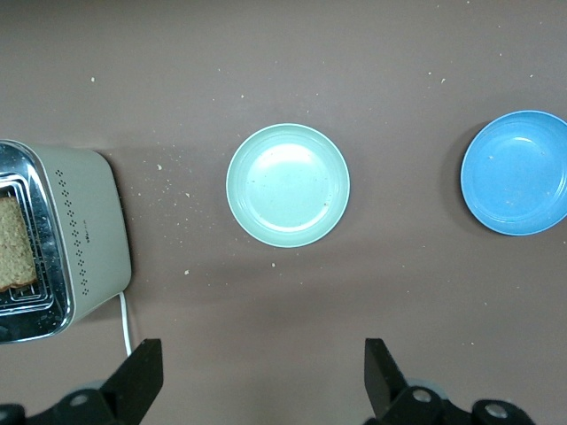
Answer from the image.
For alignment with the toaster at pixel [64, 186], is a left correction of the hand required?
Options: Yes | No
Yes
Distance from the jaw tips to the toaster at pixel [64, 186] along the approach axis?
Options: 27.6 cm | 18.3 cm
27.6 cm
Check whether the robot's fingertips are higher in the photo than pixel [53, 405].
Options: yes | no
yes
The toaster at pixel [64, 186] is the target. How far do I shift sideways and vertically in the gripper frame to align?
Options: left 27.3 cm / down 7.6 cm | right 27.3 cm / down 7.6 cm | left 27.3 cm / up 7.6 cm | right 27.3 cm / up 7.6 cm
left 27.3 cm / up 7.6 cm
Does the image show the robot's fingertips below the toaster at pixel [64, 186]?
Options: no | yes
yes
